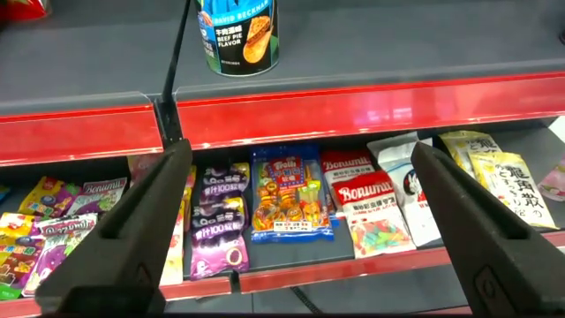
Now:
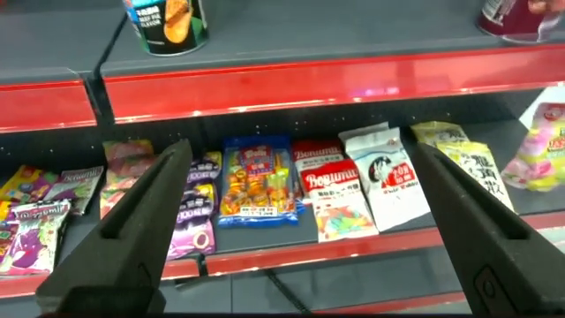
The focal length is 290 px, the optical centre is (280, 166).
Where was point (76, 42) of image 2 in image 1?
[135, 60]
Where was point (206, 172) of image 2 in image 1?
[233, 184]
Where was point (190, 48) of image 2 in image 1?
[264, 68]
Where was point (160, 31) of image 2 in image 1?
[237, 51]
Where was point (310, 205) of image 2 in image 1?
[343, 219]
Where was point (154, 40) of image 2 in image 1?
[230, 60]
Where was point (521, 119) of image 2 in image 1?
[551, 128]
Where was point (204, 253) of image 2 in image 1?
[237, 270]
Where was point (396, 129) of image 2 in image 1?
[429, 140]
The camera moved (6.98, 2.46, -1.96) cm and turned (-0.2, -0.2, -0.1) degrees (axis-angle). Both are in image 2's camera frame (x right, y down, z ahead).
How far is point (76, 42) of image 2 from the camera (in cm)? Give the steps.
Match in image 1: (135, 60)
Lens distortion: small
With the camera's turn undone = (135, 60) rotated by (0.2, 0.2, 0.1) degrees = (136, 59)
Parallax in x = 136 - 76 = 60 px
Pixels from centre = 136 - 280 = -144 px
Depth = (focal length * move right - pixels from centre * move ahead) / parallax = (290 * 6.98 - (-144) * (-1.96)) / 60 = (2024.2 - 282.24) / 60 = 1741.96 / 60 = 29.0 cm
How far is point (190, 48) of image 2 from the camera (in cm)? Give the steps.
Match in image 1: (264, 68)
Lens distortion: small
With the camera's turn undone = (264, 68) rotated by (0.2, 0.2, 0.1) degrees = (265, 67)
Parallax in x = 265 - 190 = 75 px
Pixels from centre = 265 - 280 = -15 px
Depth = (focal length * move right - pixels from centre * move ahead) / parallax = (290 * 6.98 - (-15) * (-1.96)) / 75 = (2024.2 - 29.4) / 75 = 1994.8 / 75 = 26.6 cm
